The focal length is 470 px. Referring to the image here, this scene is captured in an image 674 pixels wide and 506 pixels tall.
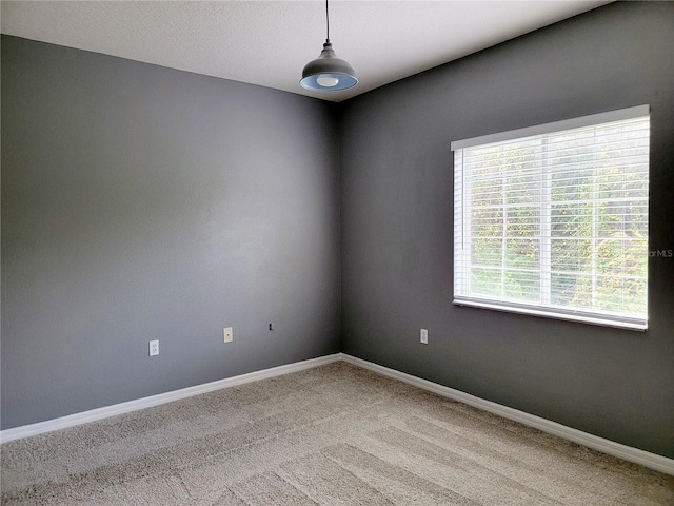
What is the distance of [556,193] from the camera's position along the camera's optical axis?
3000 mm

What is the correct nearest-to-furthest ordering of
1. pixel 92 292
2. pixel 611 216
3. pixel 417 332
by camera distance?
pixel 611 216
pixel 92 292
pixel 417 332

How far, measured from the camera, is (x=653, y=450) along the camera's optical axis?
2.58 meters

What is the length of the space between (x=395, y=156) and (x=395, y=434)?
2.27 meters

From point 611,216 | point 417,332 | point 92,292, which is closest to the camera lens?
point 611,216

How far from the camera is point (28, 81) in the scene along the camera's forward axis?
120 inches

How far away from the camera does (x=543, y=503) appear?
2260 millimetres

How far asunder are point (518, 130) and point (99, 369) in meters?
3.36

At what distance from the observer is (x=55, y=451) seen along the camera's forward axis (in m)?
2.85

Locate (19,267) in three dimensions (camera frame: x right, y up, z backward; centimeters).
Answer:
(-206, -9, -304)

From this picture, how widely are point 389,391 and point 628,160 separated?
2.36 metres

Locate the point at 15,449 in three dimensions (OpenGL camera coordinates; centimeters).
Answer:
(-197, -121, -288)

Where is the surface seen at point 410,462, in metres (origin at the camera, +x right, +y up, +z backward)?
(0.42, -1.19, -2.68)

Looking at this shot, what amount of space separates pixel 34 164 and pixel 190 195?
107cm

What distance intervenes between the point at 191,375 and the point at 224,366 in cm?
30

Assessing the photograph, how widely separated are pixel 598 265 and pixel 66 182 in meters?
3.48

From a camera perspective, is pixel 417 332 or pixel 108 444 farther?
pixel 417 332

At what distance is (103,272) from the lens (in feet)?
11.0

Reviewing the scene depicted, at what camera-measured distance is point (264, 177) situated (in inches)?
165

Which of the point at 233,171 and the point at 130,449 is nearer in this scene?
the point at 130,449

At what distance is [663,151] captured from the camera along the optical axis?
2.50 meters

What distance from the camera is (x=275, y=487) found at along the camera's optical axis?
2434mm
